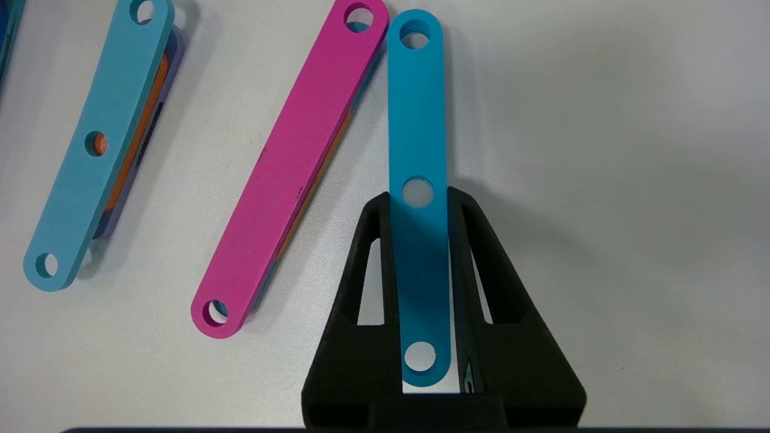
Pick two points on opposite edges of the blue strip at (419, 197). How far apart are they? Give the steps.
Actual size: about 1.7 cm
Endpoints: (391, 198), (445, 197)
Size in the image = sqrt((445 - 391)^2 + (198 - 197)^2) = 54 px
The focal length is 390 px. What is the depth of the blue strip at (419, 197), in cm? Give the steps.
Depth = focal length * actual size / size in the image = 390 * 1.7 / 54 = 12.3 cm
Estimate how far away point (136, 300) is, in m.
0.153
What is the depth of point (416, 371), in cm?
12.5
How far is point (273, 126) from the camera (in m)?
0.143
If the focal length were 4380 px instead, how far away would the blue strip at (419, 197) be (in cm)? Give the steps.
Depth = focal length * actual size / size in the image = 4380 * 1.7 / 54 = 137.9 cm
